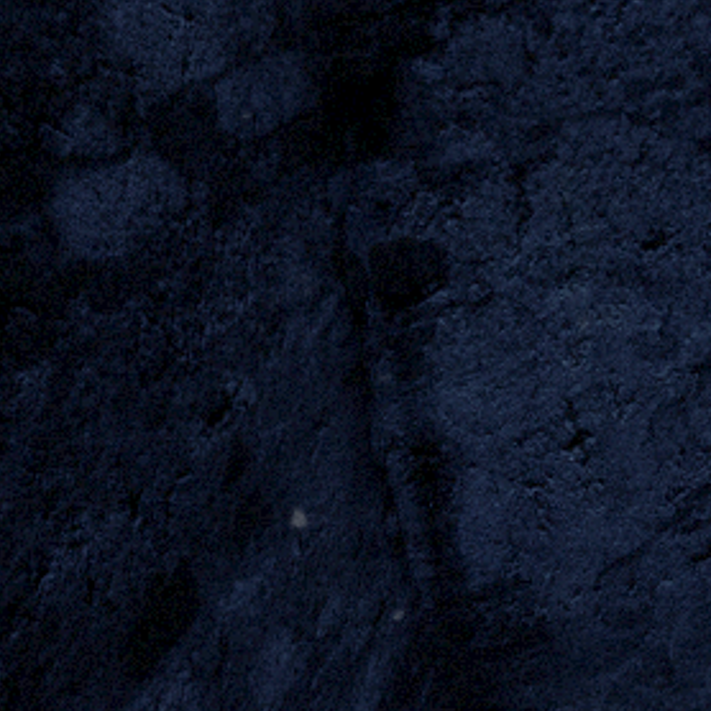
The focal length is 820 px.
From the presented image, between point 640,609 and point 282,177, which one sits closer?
point 282,177

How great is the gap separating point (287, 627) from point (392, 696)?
651 millimetres

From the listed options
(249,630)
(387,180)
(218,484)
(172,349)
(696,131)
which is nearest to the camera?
(172,349)

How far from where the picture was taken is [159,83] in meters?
1.36

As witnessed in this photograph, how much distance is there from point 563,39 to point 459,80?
0.29 metres

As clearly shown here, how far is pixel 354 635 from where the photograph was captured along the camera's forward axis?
2.14 meters

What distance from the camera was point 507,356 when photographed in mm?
2288

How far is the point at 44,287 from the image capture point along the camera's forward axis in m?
1.17

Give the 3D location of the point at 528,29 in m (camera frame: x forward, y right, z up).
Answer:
(1.97, 0.43, 0.82)

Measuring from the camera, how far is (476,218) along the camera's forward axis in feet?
6.96

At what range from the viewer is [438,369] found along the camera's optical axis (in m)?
2.26

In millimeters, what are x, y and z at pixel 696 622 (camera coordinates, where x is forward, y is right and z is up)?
(2797, 1129, -867)

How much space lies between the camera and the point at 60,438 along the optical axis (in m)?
1.21

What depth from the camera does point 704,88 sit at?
6.97 feet

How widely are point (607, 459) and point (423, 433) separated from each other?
0.59 m

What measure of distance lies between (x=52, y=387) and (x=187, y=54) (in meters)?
0.64

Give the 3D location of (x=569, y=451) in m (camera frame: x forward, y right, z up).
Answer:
(2.45, 0.63, -0.27)

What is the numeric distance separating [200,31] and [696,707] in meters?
2.74

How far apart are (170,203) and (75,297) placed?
0.27 meters

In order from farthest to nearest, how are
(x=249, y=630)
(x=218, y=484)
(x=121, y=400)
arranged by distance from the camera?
(x=249, y=630)
(x=218, y=484)
(x=121, y=400)

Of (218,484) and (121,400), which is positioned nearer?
(121,400)

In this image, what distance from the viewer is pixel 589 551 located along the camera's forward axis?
2593 mm

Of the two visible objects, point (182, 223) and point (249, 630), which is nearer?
point (182, 223)
